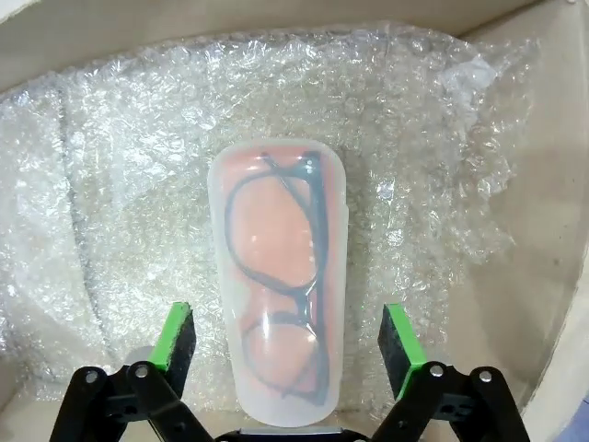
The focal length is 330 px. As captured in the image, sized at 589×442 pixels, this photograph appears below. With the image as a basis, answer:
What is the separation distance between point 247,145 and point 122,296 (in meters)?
0.126

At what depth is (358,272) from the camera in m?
0.172

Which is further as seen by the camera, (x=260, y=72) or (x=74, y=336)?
(x=74, y=336)

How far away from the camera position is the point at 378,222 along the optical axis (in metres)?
0.164

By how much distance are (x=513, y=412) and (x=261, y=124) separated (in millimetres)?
157

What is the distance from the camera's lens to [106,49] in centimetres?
12.6

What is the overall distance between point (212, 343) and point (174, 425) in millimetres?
134

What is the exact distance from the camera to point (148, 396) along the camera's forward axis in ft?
0.260

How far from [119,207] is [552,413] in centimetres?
24.8

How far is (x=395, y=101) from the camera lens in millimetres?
146

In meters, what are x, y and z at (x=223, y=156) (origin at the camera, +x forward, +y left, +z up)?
(0.154, 0.035, 0.034)

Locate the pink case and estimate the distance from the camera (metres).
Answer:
(277, 277), 0.164 metres

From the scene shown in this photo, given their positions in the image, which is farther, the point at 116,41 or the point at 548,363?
the point at 116,41

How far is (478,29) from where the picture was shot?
110 millimetres

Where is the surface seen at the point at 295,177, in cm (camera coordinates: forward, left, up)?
(15.2, 0.0, 2.3)

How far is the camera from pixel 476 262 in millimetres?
139

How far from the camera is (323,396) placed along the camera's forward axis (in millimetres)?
181

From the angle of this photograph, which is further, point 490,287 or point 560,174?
point 490,287
